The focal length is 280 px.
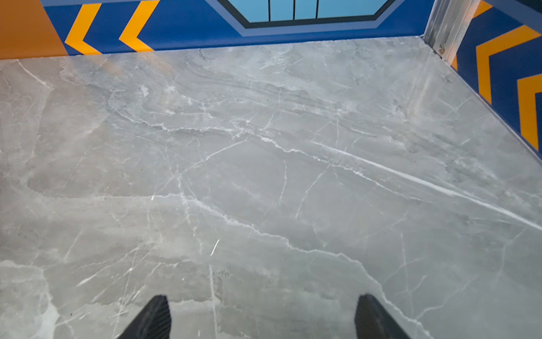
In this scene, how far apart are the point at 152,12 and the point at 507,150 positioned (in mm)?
458

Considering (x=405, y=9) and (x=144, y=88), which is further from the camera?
(x=405, y=9)

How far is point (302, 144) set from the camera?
0.263 meters

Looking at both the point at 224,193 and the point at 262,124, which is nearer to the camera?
the point at 224,193

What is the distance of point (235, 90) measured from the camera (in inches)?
12.67

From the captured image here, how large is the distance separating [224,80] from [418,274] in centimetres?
27.4

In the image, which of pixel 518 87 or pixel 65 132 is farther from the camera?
pixel 518 87

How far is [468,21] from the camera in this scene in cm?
38.8

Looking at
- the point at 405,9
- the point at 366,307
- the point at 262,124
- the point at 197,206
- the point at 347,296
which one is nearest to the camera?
the point at 366,307

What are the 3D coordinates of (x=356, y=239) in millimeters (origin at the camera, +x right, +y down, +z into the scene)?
(61, 47, 201)

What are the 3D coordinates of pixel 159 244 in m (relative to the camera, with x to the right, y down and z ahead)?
(-0.081, 0.050, 0.202)

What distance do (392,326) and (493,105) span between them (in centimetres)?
40.4

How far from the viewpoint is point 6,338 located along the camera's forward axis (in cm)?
16.6

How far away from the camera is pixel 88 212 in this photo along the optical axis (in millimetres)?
220

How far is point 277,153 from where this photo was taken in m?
0.256

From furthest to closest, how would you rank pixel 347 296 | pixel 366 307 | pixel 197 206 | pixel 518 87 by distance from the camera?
pixel 518 87, pixel 197 206, pixel 347 296, pixel 366 307

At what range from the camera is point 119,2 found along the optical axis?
0.378 meters

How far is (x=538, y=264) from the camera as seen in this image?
187 mm

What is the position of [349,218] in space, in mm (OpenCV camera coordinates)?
(59, 34, 212)

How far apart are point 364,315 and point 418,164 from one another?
191mm

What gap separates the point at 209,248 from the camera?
200 mm

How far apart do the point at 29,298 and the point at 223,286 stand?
124 mm

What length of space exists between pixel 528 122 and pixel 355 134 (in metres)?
0.223
